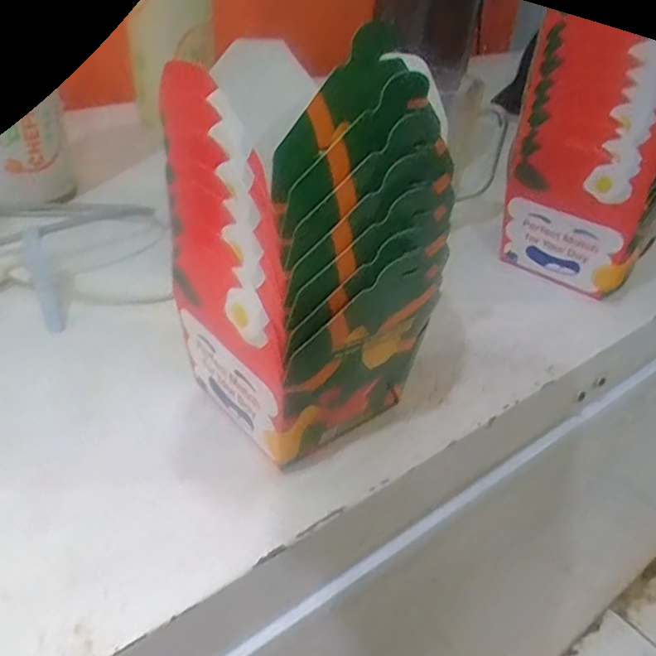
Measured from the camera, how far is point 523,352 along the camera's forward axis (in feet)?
1.47

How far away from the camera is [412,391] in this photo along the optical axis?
0.40m

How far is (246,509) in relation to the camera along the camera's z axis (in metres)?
0.32

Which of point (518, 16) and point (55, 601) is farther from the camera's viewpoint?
point (518, 16)

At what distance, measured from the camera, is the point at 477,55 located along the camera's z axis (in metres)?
0.54

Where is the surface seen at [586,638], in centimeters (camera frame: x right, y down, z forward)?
(46.1, 55.2, 112.7)

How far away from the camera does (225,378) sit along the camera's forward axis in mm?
337

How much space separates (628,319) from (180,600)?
0.40 meters

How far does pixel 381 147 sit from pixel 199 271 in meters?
0.11

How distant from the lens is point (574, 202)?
488 mm

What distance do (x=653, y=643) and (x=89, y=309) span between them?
1.21 m

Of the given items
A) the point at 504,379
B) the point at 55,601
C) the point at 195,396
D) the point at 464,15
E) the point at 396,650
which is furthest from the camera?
the point at 396,650

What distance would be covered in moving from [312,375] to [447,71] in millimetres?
411

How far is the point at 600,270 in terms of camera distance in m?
0.49

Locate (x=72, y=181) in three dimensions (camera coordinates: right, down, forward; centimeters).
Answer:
(-23.8, -13.6, 59.0)

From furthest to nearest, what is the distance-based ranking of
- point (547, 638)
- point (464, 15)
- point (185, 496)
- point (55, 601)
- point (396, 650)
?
point (547, 638)
point (396, 650)
point (464, 15)
point (185, 496)
point (55, 601)

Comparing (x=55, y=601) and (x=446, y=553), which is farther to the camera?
(x=446, y=553)

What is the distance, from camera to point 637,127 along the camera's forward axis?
1.495ft

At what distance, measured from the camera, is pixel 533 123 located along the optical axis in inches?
18.52

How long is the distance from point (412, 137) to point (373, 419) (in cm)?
17.0

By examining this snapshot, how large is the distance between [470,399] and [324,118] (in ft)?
0.73

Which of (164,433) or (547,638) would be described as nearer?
(164,433)

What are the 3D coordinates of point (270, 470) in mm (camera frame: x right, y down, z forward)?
(-31, 76, 338)
